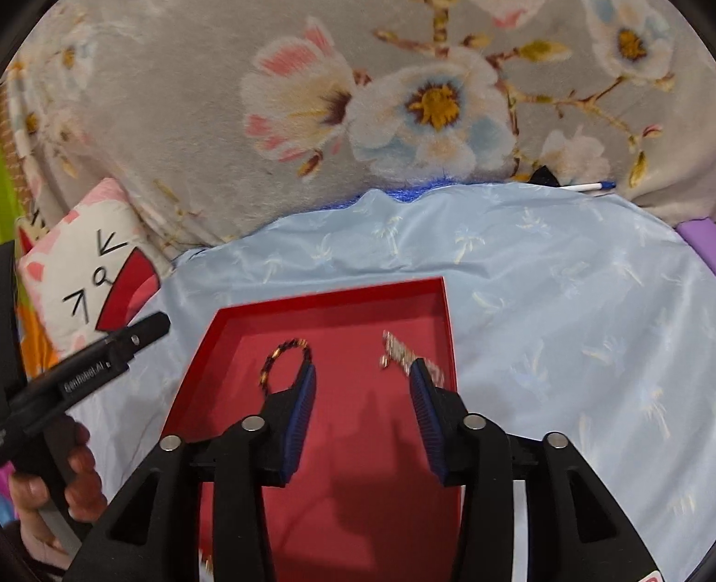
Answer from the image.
nearer of the surface at 338,225 and the surface at 363,293 ... the surface at 363,293
camera range to the surface at 226,79 ... 27 centimetres
Distance (the surface at 363,293, the surface at 455,455) ... 20 centimetres
distance from camera to the surface at 421,154 ... 36 centimetres
the surface at 572,342 range from camera ... 20 centimetres
the surface at 455,455 depth estimate ... 6 centimetres
measured distance the surface at 421,154 to the surface at 226,79 ... 29 centimetres
